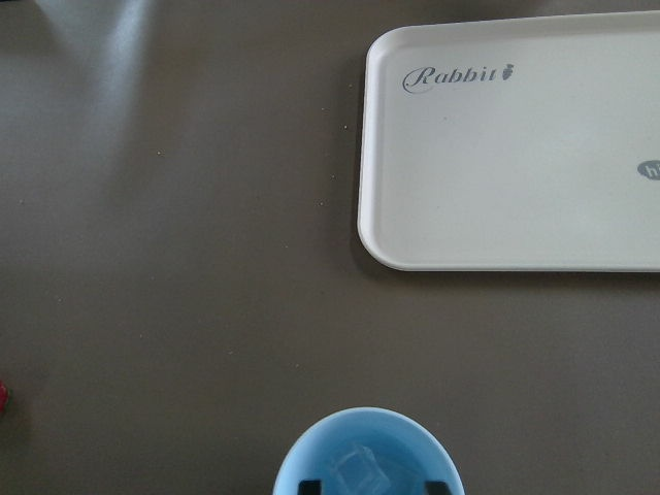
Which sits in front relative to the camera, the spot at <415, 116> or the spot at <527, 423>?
spot at <527, 423>

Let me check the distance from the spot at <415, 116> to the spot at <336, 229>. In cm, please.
11.3

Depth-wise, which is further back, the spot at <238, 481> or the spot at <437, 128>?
spot at <437, 128>

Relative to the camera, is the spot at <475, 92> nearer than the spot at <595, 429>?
No

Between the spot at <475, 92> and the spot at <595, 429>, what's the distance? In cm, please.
24.9

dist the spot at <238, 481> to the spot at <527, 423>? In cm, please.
16.7

